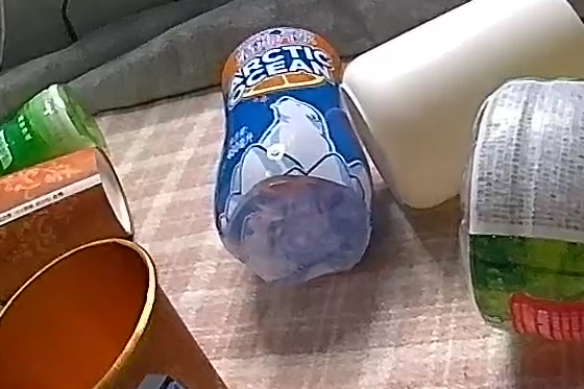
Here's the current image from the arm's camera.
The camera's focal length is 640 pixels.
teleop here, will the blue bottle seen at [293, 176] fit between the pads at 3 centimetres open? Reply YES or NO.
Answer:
NO
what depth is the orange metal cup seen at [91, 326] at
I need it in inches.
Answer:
7.9 inches
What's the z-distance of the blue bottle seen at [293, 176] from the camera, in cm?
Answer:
22.9 centimetres
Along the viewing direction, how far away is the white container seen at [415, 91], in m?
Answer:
0.238 metres
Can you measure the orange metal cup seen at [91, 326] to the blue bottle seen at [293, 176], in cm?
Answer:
8.9 centimetres
